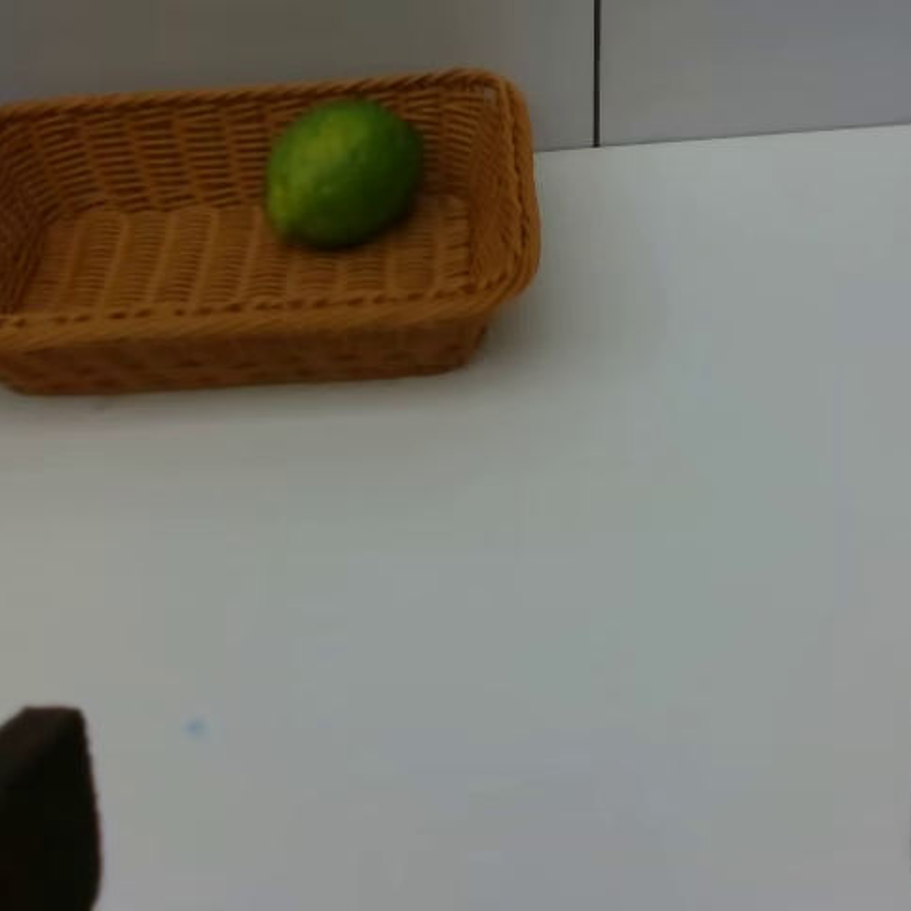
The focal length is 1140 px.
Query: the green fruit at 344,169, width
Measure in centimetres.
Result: 7.9
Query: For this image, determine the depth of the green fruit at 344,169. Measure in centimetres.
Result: 57.4
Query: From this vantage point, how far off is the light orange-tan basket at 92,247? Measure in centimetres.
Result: 63.1
